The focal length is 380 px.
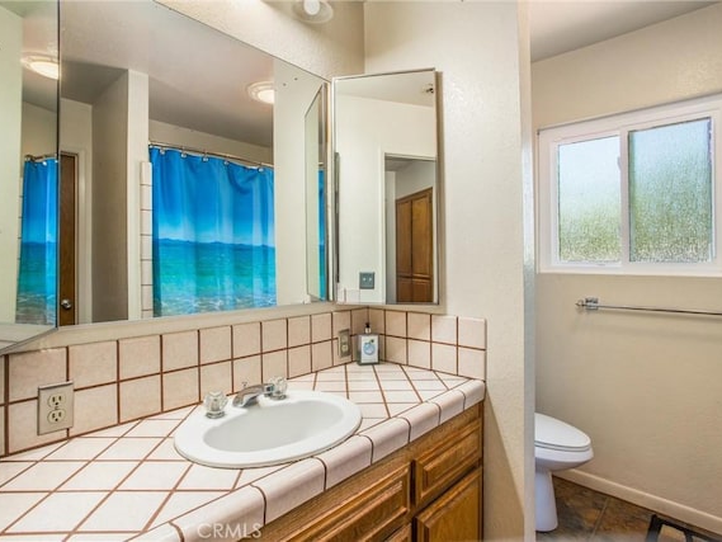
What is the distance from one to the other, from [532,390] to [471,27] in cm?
129

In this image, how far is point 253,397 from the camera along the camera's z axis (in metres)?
1.06

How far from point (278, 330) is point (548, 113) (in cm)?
202

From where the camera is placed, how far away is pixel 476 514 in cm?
129

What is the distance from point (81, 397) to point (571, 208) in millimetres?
2450

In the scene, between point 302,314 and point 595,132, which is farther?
point 595,132

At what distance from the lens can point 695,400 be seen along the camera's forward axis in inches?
71.0

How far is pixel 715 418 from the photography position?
5.77 feet

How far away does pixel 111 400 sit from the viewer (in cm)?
92

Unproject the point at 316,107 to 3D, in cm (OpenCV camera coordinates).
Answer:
(-18, -66, 151)

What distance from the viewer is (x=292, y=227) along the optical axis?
141 cm

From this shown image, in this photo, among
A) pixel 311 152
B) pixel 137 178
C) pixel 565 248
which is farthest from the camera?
pixel 565 248

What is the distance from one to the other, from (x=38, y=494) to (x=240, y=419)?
17.4 inches

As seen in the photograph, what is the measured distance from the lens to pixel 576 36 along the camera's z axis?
2.00 m

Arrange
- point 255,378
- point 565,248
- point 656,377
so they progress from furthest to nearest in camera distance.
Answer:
point 565,248 > point 656,377 > point 255,378

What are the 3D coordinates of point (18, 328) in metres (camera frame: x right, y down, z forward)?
(-0.70, 0.12, 0.74)

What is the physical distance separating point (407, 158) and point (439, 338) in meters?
0.71

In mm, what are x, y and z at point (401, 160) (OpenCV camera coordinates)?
(158, -437, 1491)

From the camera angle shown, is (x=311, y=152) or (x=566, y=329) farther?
(x=566, y=329)

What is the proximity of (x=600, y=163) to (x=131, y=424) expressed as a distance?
8.15ft

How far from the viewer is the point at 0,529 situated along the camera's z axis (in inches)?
21.6

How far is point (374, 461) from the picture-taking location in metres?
0.86

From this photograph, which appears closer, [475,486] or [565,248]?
[475,486]
